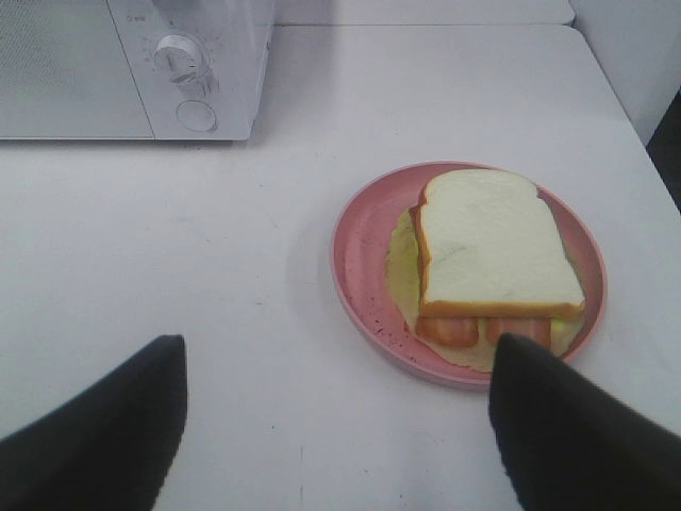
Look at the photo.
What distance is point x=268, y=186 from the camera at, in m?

approx. 0.505 m

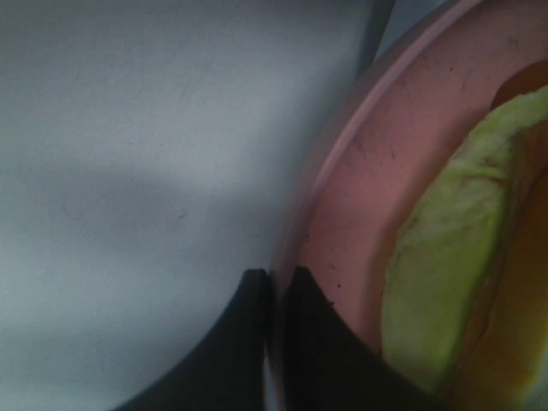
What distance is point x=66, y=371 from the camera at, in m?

approx. 0.190 m

